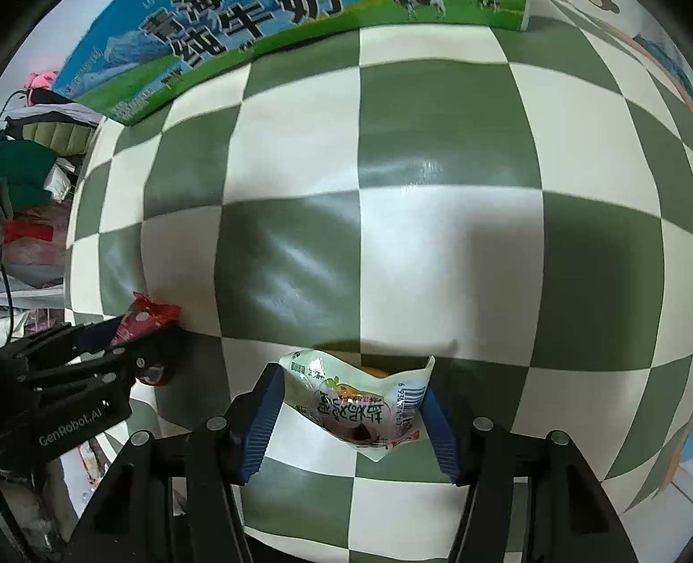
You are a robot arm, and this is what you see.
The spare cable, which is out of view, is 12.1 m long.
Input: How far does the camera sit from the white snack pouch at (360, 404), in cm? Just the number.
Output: 10.4
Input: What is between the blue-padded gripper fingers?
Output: A small, mostly white printed snack packet is between the blue-padded fingers.
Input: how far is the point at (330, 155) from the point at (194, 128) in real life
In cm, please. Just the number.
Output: 11.8
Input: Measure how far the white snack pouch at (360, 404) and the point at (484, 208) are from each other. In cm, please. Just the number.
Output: 9.8
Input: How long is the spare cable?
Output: 12.1 m
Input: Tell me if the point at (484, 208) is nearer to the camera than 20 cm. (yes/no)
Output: Yes
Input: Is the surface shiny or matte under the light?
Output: Shiny, with soft glare
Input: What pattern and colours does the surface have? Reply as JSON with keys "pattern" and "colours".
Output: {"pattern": "checkered", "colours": ["green", "white"]}
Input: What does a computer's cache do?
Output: It keeps frequently used data close at hand so that it can be accessed faster.
